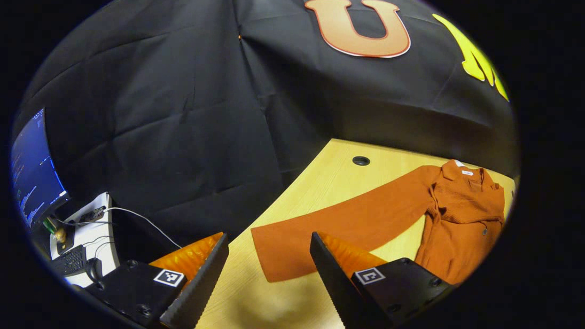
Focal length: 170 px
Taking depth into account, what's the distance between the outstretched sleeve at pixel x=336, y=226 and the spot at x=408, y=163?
32.6 centimeters
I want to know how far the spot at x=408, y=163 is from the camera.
41.1 centimeters
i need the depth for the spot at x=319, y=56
40.2 centimeters
